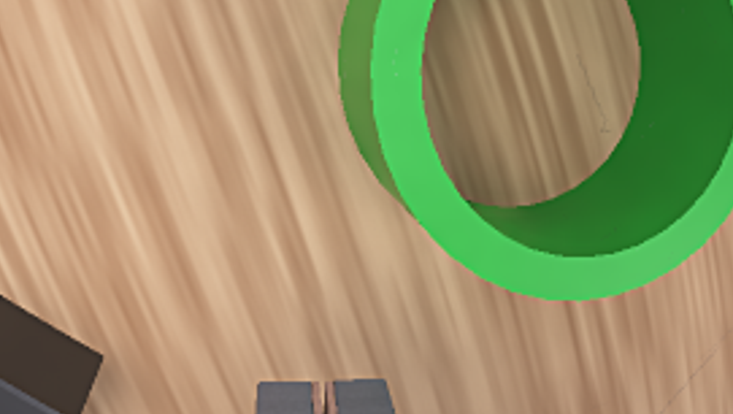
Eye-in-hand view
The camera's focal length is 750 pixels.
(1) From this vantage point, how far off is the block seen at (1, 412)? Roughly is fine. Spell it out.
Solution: Fifteen centimetres.
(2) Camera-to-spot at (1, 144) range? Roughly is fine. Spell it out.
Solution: Seventeen centimetres.
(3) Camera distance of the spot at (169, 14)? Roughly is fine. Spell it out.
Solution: Seventeen centimetres.
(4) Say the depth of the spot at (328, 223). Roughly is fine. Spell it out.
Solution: Nineteen centimetres.
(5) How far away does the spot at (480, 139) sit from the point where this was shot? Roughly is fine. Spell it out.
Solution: Nineteen centimetres.
